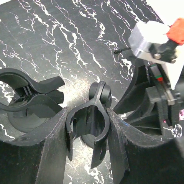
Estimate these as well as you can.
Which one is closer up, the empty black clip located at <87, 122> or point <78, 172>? empty black clip located at <87, 122>
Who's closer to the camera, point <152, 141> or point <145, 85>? point <152, 141>
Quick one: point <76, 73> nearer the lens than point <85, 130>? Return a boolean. False
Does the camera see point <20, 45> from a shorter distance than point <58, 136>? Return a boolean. False
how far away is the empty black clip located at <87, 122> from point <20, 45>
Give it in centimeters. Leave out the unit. 37.3
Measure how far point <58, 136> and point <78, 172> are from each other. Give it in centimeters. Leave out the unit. 36.0
